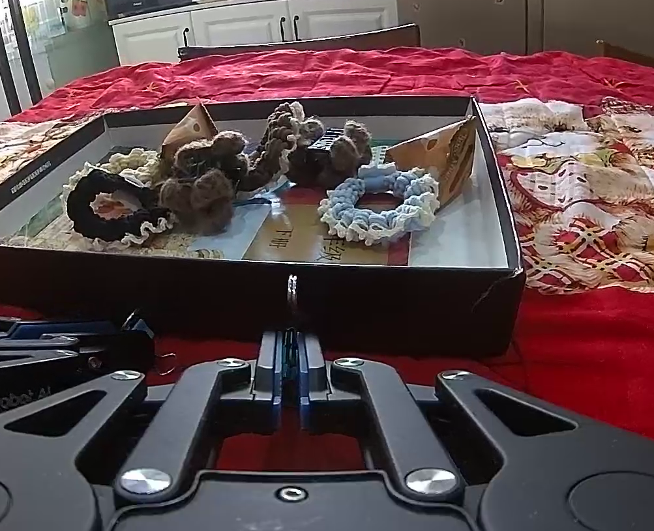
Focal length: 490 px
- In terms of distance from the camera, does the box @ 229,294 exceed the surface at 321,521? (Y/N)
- Y
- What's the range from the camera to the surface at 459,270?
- about 161 millimeters
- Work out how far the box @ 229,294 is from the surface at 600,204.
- about 224 millimeters
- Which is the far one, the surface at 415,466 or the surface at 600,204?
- the surface at 600,204
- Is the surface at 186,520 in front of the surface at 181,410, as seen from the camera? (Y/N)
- Y
